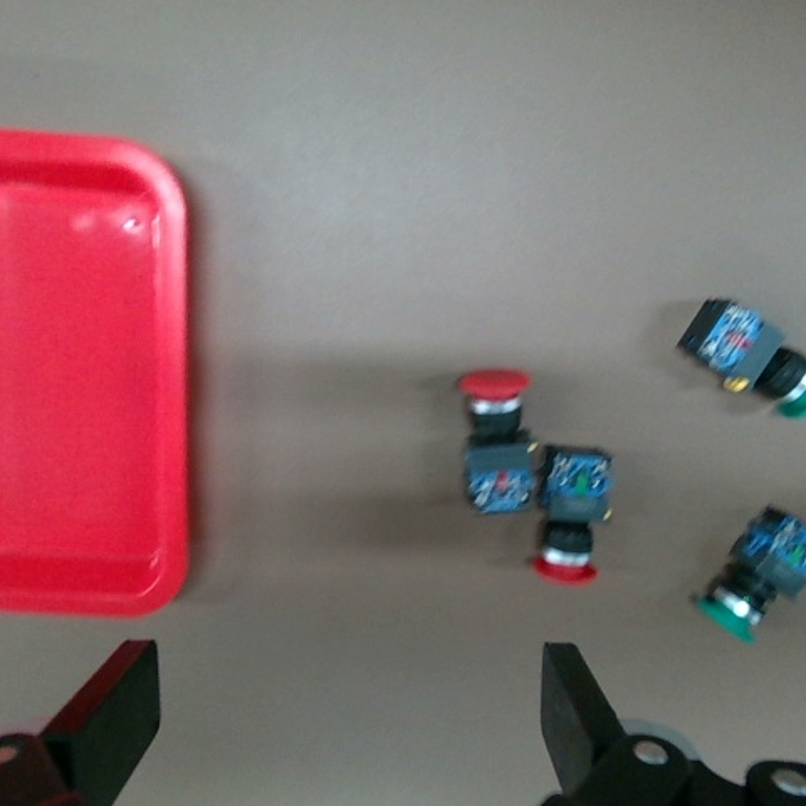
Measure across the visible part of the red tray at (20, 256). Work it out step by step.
Physical size ≈ 26.2 cm
Edge pixels: (19, 131), (19, 610)
Apparent size = 610 − 131 = 479 px
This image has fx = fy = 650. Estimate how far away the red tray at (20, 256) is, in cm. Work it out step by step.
Depth = focal length × physical size / apparent size = 650 × 26.2 / 479 = 35.6 cm
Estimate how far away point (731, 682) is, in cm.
42.5
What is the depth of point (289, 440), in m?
0.386
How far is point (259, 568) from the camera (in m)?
0.402
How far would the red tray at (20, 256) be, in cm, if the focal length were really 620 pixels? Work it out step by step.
Depth = focal length × physical size / apparent size = 620 × 26.2 / 479 = 33.9 cm
